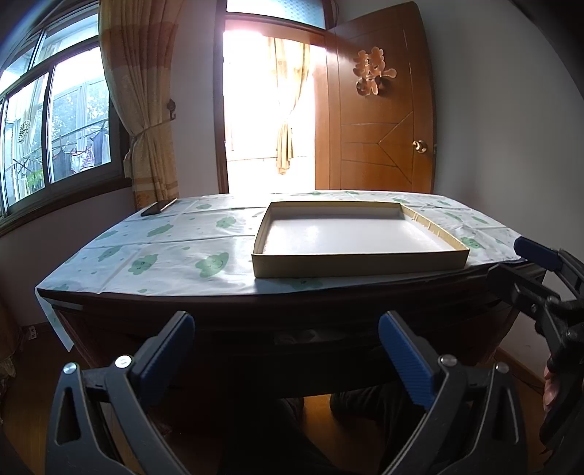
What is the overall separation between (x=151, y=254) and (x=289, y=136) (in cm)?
237.4

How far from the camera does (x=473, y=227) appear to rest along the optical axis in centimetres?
39.2

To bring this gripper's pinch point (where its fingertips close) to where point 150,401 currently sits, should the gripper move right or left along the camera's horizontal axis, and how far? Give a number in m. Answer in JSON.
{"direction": "left", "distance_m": 0.047}

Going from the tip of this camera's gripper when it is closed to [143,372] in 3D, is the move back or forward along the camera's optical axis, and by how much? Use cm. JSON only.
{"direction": "back", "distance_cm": 7.6}

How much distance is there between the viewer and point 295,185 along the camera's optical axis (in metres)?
2.600

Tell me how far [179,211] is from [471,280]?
57.5cm

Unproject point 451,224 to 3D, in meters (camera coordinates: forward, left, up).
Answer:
(0.406, -0.351, 0.059)

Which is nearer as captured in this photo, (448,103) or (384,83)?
(448,103)

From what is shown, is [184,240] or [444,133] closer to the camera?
[184,240]

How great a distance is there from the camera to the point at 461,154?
0.665m

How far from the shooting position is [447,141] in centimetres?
70.3

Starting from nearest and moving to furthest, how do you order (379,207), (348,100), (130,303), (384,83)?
(130,303) < (379,207) < (384,83) < (348,100)

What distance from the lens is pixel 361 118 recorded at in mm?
1032

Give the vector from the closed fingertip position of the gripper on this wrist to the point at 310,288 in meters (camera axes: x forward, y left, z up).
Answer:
(0.074, -0.018, 0.001)

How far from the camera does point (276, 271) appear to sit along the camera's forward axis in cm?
21.7

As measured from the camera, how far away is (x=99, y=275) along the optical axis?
22.0cm

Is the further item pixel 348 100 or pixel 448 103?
pixel 348 100

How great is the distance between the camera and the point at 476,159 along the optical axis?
23.95 inches

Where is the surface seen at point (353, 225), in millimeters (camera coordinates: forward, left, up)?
(373, -106, 43)

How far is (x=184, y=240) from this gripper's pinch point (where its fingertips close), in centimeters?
25.8

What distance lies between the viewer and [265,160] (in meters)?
2.386

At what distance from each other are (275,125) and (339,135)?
4.288 ft

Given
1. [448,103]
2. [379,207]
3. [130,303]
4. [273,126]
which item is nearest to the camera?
[130,303]

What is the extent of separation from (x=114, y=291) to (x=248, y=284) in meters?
0.154

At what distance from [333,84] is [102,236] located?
4.667ft

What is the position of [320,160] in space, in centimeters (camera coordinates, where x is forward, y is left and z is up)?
(144.7, -20.0, 61.6)

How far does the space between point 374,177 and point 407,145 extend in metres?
0.267
